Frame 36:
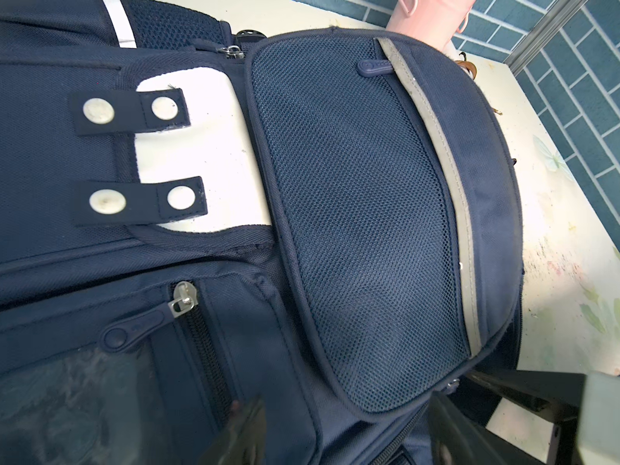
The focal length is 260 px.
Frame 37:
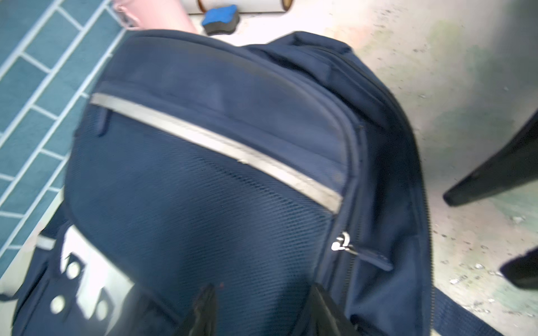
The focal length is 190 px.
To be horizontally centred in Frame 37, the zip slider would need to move left.
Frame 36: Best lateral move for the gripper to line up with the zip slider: left.
